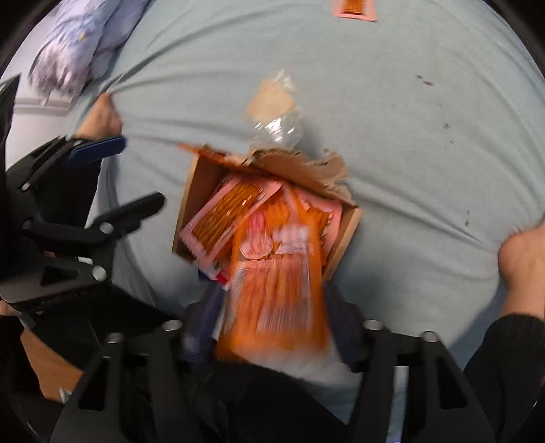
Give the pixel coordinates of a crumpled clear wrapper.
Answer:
(276, 112)

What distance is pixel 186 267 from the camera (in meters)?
0.25

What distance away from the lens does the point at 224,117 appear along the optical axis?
210 millimetres

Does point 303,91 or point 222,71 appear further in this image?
point 222,71

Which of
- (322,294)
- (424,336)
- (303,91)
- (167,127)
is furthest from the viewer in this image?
(167,127)

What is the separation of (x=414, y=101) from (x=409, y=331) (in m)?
0.20

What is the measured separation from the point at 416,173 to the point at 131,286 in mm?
450

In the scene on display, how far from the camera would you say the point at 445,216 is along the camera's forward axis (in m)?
0.13

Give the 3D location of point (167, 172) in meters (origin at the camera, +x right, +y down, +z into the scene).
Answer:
(-0.143, -0.079, 0.255)

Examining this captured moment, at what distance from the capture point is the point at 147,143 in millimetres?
276

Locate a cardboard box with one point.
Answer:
(196,190)

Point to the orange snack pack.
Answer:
(276, 283)

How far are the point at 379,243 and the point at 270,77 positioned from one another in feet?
0.64

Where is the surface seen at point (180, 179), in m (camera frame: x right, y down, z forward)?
(-0.116, -0.064, 0.244)

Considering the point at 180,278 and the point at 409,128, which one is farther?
the point at 180,278

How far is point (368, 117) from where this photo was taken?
0.15 m

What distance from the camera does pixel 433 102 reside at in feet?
0.39

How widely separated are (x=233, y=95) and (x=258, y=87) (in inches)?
1.28

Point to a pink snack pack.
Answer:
(354, 8)

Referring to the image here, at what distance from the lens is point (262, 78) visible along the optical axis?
0.611 feet

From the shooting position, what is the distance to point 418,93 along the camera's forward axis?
12.3cm
